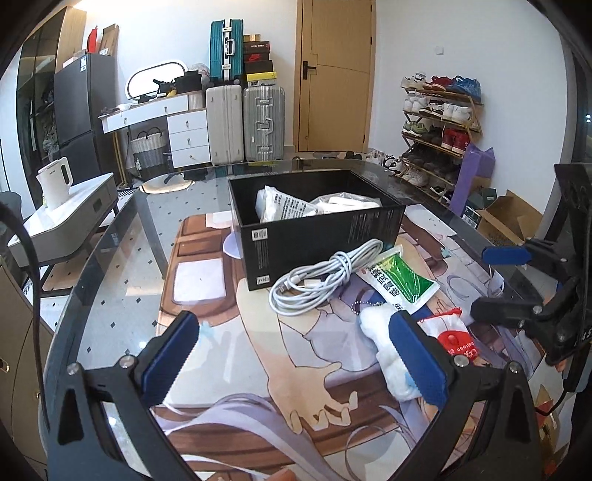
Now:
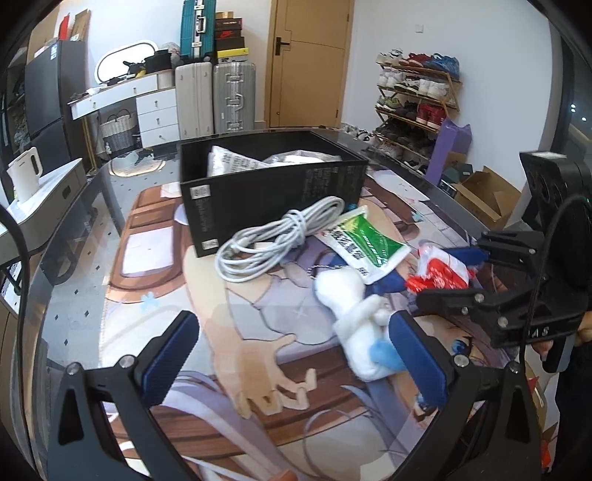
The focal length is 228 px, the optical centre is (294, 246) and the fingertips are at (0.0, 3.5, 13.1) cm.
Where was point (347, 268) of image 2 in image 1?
[386, 305]
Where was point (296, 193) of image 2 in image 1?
[342, 236]
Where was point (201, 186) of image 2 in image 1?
[260, 229]
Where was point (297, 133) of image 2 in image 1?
[339, 172]
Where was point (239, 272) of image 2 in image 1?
[291, 307]
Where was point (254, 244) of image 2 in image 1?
[304, 281]
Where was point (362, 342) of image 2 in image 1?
[398, 368]
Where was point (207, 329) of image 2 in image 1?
[262, 357]
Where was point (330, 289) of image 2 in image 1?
[372, 324]
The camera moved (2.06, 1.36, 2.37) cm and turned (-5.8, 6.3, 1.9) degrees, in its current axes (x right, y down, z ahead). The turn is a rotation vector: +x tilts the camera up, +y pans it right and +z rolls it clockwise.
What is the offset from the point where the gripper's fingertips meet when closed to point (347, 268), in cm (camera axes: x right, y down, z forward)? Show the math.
Match in image 1: (386, 305)
Lens distortion: too large to triangulate
Depth ≈ 17.4 cm
Right of the camera = (x − centre x) × depth / focal length = (347 − 294) × 17.4 / 228 = 4.0 cm
Down from the camera = (y − centre y) × depth / focal length = (268 − 246) × 17.4 / 228 = 1.7 cm
Offset = (right, down, depth) − fingertips = (4.0, 1.7, 17.4) − (0.0, 3.5, 13.1) = (4.0, -1.8, 4.3) cm
Would closing now pinch that exact spot? no
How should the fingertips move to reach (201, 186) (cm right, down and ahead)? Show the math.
Match in image 1: (260, 229)
Lens distortion: too large to triangulate
Depth ≈ 15.3 cm
Right of the camera ≈ -6.9 cm
Down from the camera ≈ -4.4 cm
Offset = (right, down, depth) − fingertips = (-6.9, -4.4, 15.3) − (0.0, 3.5, 13.1) = (-6.9, -7.9, 2.2) cm
Would closing now pinch that exact spot? no
